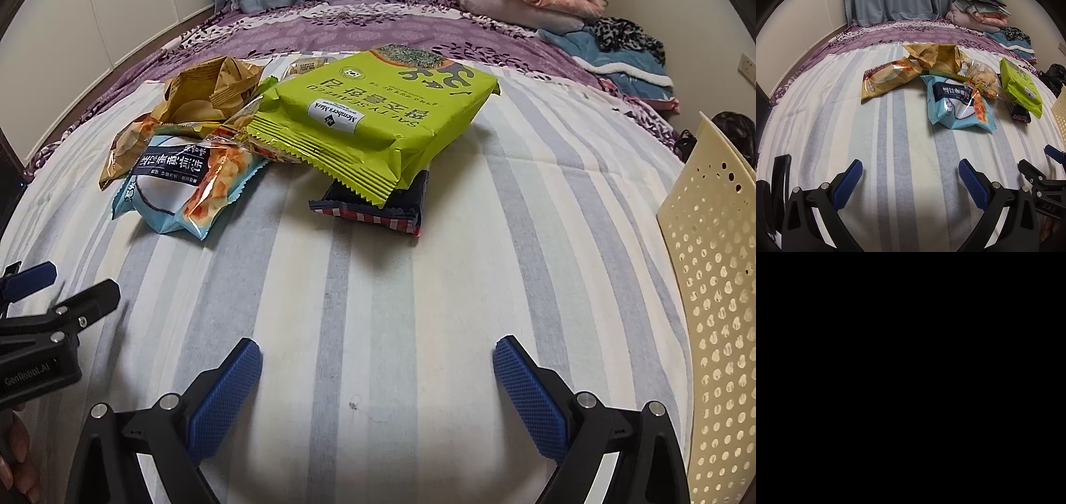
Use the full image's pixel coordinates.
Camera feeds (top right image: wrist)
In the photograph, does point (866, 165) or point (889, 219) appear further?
point (866, 165)

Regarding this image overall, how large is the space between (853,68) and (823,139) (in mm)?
198

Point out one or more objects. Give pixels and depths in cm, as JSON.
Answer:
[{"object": "crumpled gold bag", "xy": [936, 56], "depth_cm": 14.4}, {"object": "striped bedsheet", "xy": [891, 135], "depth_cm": 14.6}, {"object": "light blue bag", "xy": [957, 102], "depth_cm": 13.0}, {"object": "tan bag", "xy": [887, 79], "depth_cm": 16.8}]

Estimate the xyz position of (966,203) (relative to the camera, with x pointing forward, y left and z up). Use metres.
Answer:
(0.097, -0.060, -0.082)

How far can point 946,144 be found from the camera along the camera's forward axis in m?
0.14

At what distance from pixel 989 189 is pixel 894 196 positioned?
0.298 feet

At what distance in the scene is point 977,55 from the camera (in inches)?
11.63

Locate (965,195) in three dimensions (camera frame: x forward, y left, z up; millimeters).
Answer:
(103, -60, -73)

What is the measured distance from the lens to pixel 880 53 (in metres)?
0.31

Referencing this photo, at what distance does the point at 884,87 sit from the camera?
0.18 meters

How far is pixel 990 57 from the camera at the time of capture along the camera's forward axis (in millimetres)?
313

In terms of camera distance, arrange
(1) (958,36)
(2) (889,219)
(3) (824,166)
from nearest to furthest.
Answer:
(2) (889,219)
(3) (824,166)
(1) (958,36)

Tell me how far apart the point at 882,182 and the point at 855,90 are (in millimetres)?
167

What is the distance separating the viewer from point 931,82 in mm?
148

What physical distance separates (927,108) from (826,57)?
2.220ft

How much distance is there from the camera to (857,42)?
1.871ft

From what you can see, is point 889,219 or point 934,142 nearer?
point 889,219

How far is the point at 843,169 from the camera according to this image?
12.4 centimetres
